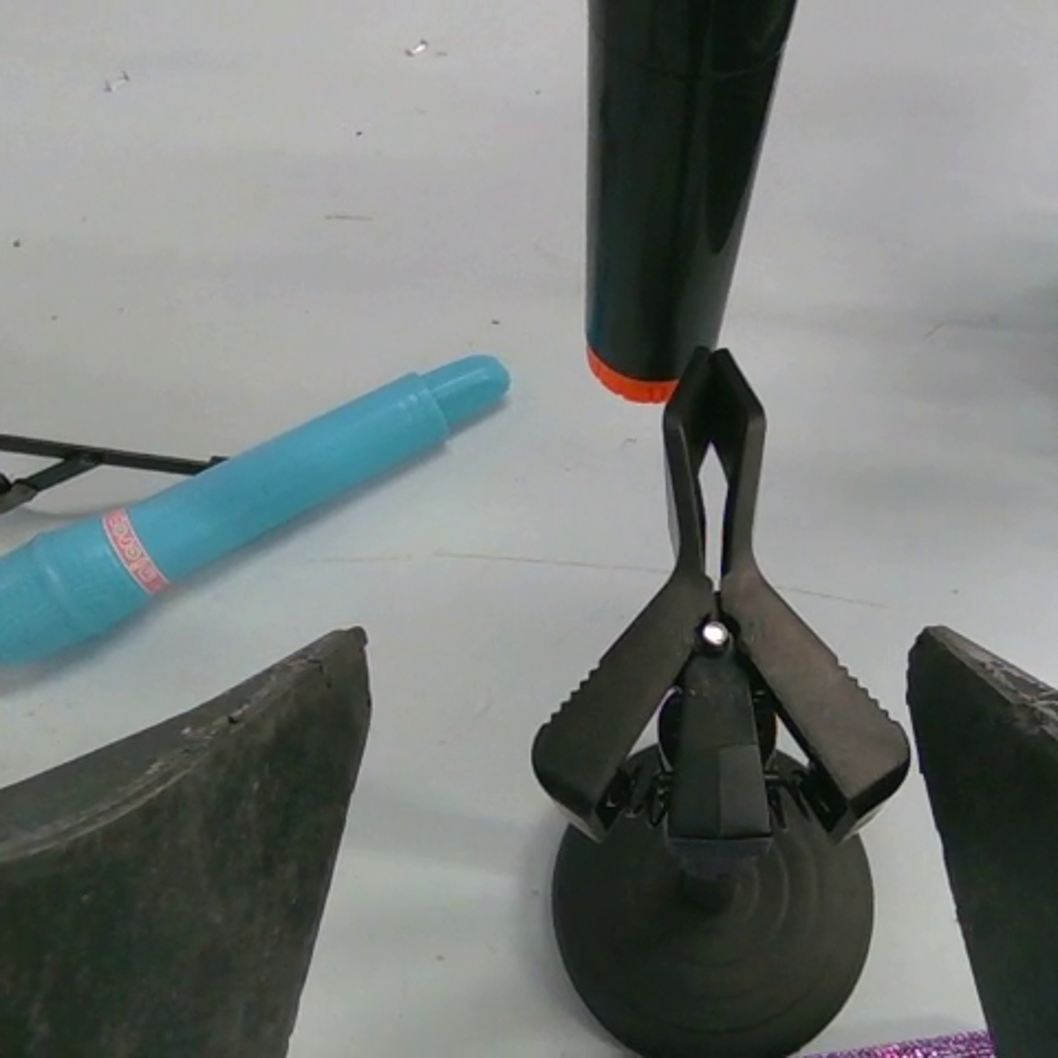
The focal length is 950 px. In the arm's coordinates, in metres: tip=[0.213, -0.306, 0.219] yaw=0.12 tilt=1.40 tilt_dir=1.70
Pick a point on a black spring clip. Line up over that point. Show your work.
Black spring clip: at (785, 675)
Going straight down, the gripper lands at: (638, 651)
Error right in the image ≈ 0.021 m
Error up in the image ≈ -0.009 m
Image right, in the arm's axes = (cos(yaw), sin(yaw)) = (cos(0.12), sin(0.12)) = (0.993, 0.120)
Image up, in the arm's axes = (-sin(yaw), cos(yaw)) = (-0.120, 0.993)
Move = error right * image right + error up * image up = 0.021 * (0.993, 0.120) + (-0.009) * (-0.120, 0.993) = (0.022, -0.006) m
Target = tip + move = (0.213, -0.306) + (0.022, -0.006) = (0.235, -0.312) m
Distance to move = sqrt(0.022^2 + (-0.006)^2) = 0.023 m
Lined up already (within 0.02 m)? 0.023 >= 0.02, so no
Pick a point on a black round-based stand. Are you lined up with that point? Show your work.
Black round-based stand: at (708, 929)
Going straight down, the gripper lands at: (638, 651)
Error right in the image ≈ 0.005 m
Error up in the image ≈ -0.017 m
Image right, in the arm's axes = (cos(yaw), sin(yaw)) = (cos(0.12), sin(0.12)) = (0.993, 0.120)
Image up, in the arm's axes = (-sin(yaw), cos(yaw)) = (-0.120, 0.993)
Move = error right * image right + error up * image up = 0.005 * (0.993, 0.120) + (-0.017) * (-0.120, 0.993) = (0.007, -0.016) m
Target = tip + move = (0.213, -0.306) + (0.007, -0.016) = (0.220, -0.322) m
Distance to move = sqrt(0.007^2 + (-0.016)^2) = 0.017 m
Lined up (within 0.02 m)? 0.017 < 0.02, so yes
